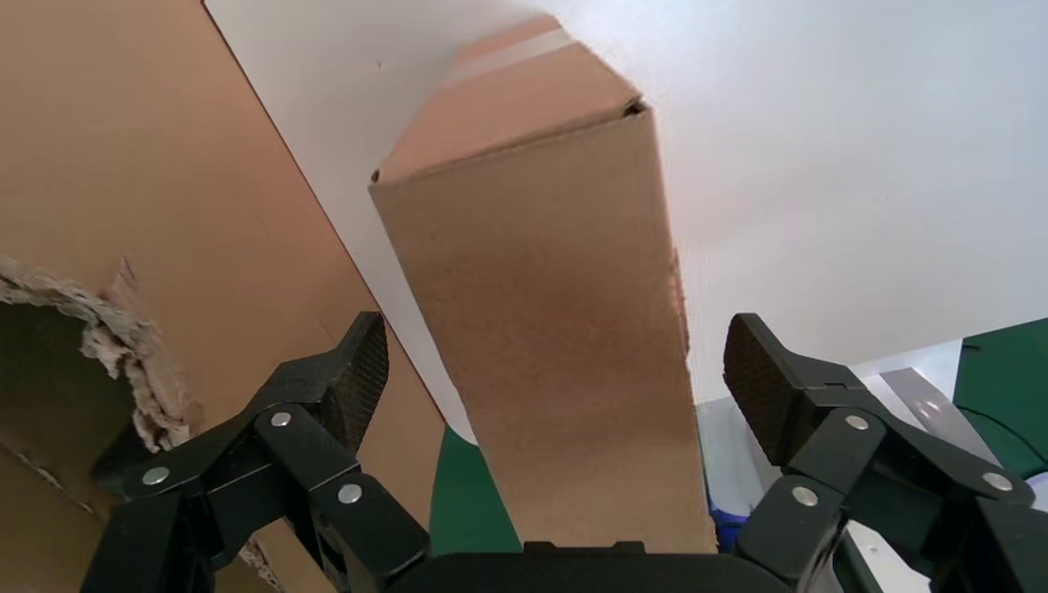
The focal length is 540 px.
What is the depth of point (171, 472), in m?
0.094
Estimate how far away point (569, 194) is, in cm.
9.3
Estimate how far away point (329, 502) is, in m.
0.084
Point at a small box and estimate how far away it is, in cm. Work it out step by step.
Position in the image: (545, 310)
Edges: (426, 320), (680, 275)
Span in pixels = sqrt((680 - 426)^2 + (320 - 275)^2) = 258 px
Actual span: about 5.1 cm
Depth = focal length * actual span / span in pixels = 540 * 5.1 / 258 = 10.7 cm
